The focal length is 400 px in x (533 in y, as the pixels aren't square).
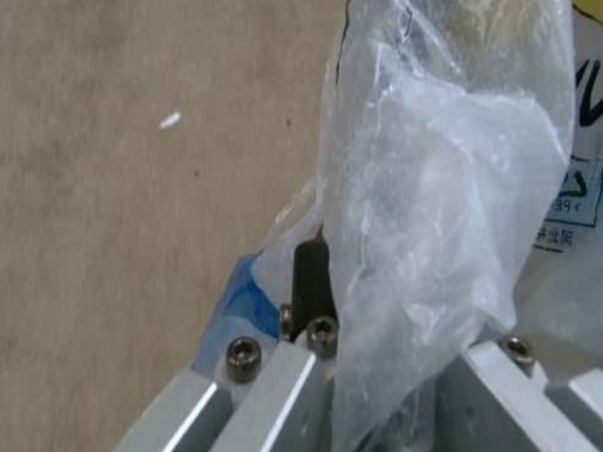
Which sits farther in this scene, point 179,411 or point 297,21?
point 297,21

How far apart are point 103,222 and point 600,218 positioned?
0.461 m

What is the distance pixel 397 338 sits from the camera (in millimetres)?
85

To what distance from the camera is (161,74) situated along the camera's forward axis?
20.96 inches

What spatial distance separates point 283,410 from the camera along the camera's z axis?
0.243 ft

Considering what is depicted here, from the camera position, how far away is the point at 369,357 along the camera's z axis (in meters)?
0.087

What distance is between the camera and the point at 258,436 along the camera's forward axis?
0.069 m

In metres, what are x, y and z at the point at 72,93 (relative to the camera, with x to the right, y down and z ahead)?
(-0.292, -0.127, 0.512)

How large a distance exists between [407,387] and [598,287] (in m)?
0.178

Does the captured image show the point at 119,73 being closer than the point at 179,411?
No

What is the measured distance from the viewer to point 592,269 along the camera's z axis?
0.672 ft

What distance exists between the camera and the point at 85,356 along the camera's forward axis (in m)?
0.403

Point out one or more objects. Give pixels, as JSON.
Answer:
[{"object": "crinkled clear liner", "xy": [445, 210]}]

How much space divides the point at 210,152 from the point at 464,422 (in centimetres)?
45.4

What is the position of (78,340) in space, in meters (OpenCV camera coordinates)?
(-0.228, 0.088, 0.408)

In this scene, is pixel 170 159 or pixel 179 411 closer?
pixel 179 411

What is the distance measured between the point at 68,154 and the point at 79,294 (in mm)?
139

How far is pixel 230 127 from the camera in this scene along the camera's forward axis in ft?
1.698
